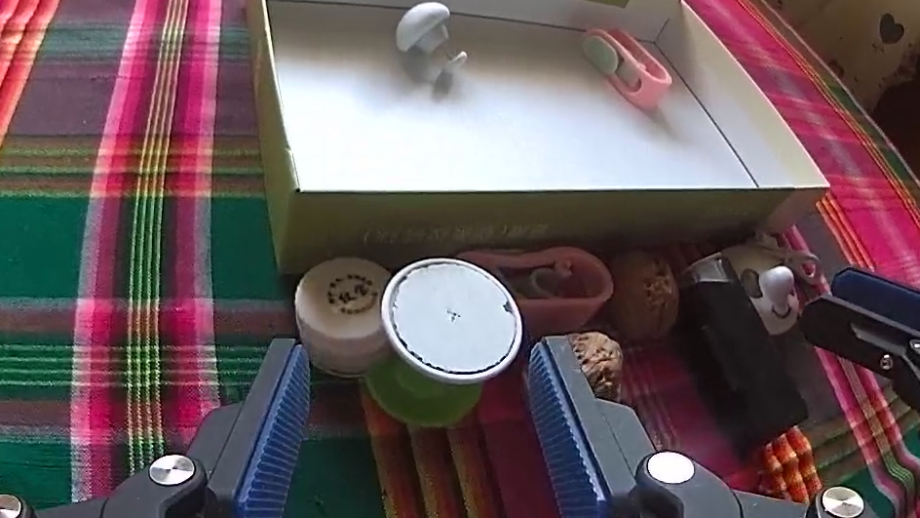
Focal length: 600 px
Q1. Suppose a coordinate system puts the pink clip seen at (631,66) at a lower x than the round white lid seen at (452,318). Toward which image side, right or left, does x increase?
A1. left

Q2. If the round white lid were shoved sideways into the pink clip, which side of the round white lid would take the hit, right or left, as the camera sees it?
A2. right

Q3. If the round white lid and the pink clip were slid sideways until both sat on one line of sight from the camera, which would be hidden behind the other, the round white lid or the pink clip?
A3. the pink clip

